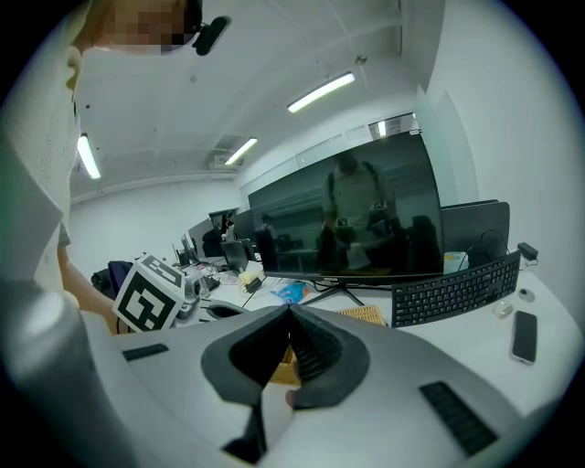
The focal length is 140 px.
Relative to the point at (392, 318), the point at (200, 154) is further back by 2.79 meters.
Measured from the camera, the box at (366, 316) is 0.24 meters away.
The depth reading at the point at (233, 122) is 2.41 meters.
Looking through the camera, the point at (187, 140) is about 2.30 meters away.
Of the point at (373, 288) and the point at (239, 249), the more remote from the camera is the point at (239, 249).
